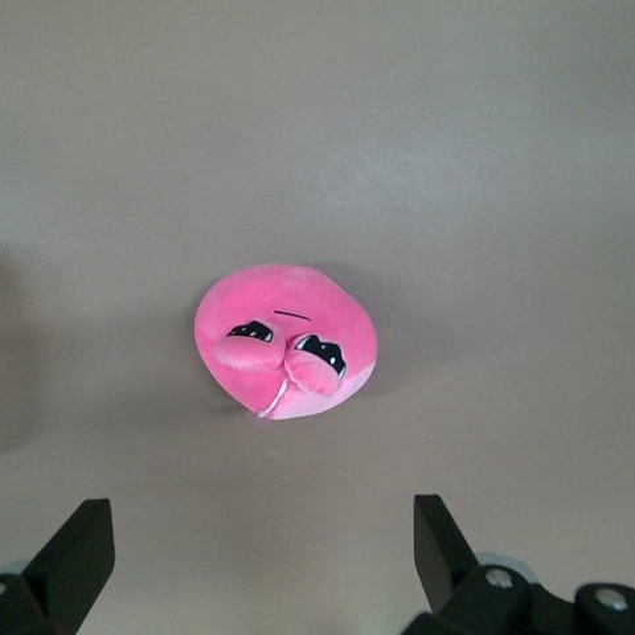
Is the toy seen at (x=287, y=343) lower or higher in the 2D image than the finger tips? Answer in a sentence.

In the 2D image, the toy seen at (x=287, y=343) appears higher than the finger tips.

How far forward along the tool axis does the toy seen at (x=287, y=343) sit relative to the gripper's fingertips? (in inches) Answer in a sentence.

Along the gripper's pointing direction, the toy seen at (x=287, y=343) lies ahead of the fingertips by 11.5 inches.

